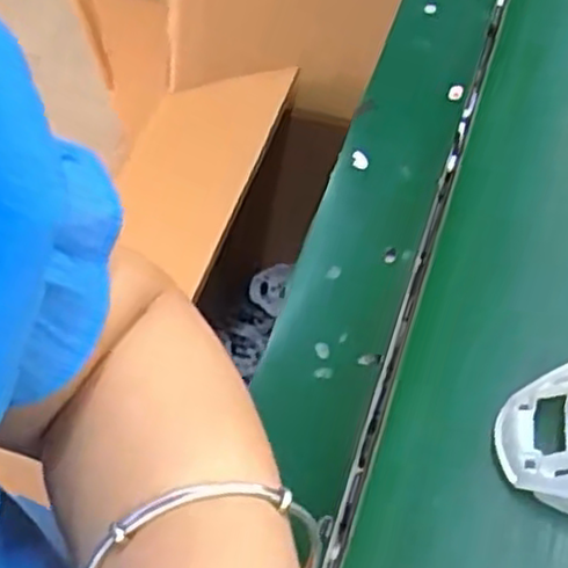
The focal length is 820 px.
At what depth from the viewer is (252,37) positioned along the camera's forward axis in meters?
1.005

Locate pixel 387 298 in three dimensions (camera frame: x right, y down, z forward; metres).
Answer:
(0.043, 0.006, 0.338)

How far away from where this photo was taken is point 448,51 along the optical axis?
416 mm

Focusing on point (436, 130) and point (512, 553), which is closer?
point (512, 553)

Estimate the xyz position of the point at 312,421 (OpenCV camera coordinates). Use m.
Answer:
(0.011, 0.052, 0.310)

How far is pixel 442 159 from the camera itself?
382 millimetres

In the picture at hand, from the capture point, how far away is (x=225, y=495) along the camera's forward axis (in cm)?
22.5

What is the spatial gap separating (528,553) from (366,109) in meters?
0.228

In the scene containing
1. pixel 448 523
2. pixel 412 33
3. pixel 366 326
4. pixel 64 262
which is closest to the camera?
pixel 64 262

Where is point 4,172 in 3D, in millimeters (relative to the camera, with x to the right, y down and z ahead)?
(-61, -24, 196)

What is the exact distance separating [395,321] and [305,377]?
4.3 centimetres

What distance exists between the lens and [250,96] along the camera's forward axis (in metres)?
0.978

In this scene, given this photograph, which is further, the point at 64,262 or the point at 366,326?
the point at 366,326

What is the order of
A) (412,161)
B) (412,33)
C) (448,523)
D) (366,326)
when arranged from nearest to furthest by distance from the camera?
1. (448,523)
2. (366,326)
3. (412,161)
4. (412,33)

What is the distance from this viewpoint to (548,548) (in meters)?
0.268

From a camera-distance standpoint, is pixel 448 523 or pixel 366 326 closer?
pixel 448 523

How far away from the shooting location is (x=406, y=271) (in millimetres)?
347

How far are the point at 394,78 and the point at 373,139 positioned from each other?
0.043m

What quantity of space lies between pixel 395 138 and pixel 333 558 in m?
0.199

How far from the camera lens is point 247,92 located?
3.196ft

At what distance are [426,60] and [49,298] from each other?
0.816 ft

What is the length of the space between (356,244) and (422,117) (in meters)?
0.080

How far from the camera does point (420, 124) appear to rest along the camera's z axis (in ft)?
1.298
